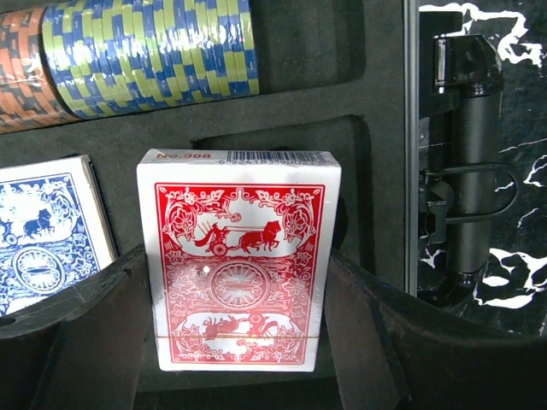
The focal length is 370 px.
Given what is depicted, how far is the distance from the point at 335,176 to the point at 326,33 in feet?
0.22

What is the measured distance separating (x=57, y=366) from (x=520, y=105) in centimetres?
22.2

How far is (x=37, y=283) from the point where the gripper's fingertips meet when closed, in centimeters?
8.9

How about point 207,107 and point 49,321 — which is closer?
point 49,321

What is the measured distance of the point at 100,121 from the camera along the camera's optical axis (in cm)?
13.5

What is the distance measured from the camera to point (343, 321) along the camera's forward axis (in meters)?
0.11

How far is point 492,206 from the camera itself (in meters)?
0.19

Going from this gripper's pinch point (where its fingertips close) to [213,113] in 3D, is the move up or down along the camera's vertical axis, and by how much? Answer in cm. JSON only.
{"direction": "up", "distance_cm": 5.3}

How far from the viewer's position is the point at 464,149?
176 millimetres

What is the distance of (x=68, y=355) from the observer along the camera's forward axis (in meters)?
0.07

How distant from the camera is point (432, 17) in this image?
132mm

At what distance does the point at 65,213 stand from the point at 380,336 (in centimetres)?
12.4

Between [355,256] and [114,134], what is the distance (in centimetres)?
11.5

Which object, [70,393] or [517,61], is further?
[517,61]

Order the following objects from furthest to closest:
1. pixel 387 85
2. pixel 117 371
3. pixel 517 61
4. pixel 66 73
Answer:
pixel 517 61
pixel 387 85
pixel 66 73
pixel 117 371

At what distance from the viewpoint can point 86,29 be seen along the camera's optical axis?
111 mm

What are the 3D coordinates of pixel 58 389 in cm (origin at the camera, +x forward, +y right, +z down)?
(6.3, -3.9, 3.3)

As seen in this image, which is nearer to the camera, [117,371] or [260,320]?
[117,371]

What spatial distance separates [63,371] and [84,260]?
92mm

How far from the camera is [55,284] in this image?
151 millimetres

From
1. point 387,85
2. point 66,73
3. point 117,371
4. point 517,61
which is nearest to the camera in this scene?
point 117,371

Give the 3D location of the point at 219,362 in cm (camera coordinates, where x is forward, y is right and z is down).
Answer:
(14.7, -2.2, 6.4)

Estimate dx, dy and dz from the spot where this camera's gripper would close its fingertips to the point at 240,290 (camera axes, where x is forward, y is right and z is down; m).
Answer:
(-0.016, 0.002, 0.012)

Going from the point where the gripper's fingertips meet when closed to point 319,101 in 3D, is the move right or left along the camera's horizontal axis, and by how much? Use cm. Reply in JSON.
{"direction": "right", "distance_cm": 3.1}

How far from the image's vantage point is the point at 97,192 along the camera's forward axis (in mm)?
141

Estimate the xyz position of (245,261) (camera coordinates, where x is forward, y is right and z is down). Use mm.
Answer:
(127, -10, 20)
